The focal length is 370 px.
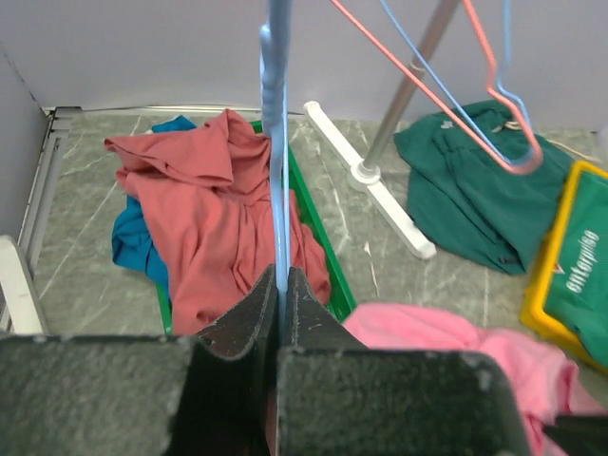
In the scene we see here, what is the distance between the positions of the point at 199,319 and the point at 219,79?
45.3 cm

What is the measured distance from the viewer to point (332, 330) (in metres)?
0.084

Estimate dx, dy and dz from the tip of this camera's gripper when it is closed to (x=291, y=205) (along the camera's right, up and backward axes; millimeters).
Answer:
(-12, 56, -429)

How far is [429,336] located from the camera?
0.524 meters

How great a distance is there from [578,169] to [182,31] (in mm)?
748

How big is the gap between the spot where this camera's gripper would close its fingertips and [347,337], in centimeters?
7.3

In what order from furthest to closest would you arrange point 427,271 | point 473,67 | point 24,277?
point 473,67, point 427,271, point 24,277

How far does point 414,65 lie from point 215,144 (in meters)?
0.283

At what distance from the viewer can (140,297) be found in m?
0.530

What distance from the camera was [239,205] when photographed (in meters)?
0.546

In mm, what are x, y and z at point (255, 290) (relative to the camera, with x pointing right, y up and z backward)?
(-15, -18, -113)

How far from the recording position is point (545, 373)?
47.7 centimetres

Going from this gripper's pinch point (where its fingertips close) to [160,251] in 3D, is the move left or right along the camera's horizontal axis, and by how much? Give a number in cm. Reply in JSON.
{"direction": "left", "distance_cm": 16.5}

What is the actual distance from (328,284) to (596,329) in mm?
383

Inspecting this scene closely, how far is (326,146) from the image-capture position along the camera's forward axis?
71.1 cm

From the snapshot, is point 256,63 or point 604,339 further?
point 256,63

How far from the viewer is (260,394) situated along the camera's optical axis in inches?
2.48

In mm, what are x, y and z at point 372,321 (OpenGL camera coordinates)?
(94, -122, -498)

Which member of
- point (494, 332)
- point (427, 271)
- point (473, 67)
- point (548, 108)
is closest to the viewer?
point (494, 332)

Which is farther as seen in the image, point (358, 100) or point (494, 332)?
point (358, 100)

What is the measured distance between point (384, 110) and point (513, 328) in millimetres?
471

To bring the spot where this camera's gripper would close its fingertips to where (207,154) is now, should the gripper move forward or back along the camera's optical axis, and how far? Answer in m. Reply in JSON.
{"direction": "forward", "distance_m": 0.361}

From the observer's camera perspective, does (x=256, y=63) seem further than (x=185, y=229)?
Yes

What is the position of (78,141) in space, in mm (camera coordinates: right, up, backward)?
(-388, 154, -637)

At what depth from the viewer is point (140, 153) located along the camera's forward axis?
1.580 feet

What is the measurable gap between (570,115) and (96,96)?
0.982 metres

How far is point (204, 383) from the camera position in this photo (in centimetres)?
4.2
